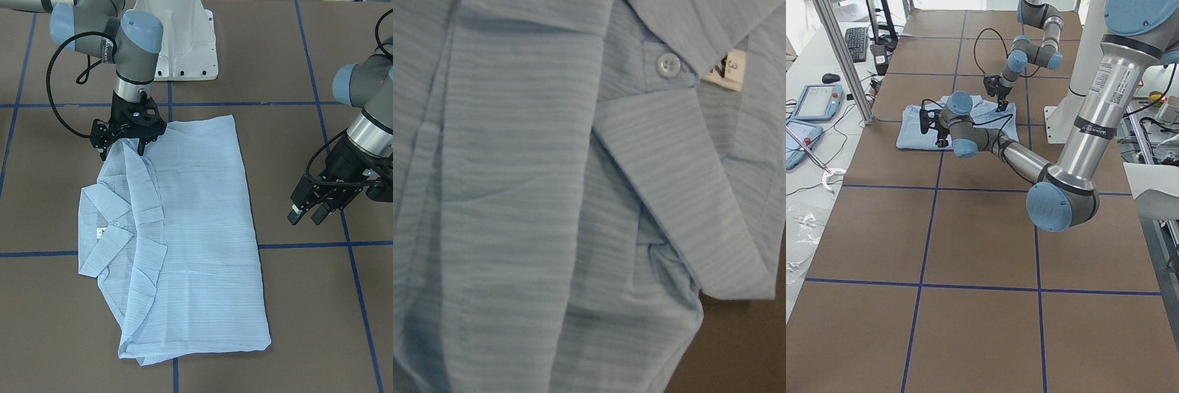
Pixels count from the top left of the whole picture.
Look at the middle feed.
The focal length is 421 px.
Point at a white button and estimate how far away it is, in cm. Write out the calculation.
Location: (668, 65)
Opposite edges: (668, 53), (668, 78)
Apparent size = 78 - 53 = 25 px
True size: about 1.3 cm
Distance from the camera = focal length * true size / apparent size = 421 * 1.3 / 25 = 21.9 cm
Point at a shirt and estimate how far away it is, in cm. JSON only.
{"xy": [508, 184], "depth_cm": 16.5}
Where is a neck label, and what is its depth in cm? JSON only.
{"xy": [725, 66], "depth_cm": 22.4}
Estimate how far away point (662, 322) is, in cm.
17.6
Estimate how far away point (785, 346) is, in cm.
20.6
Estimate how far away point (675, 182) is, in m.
0.192
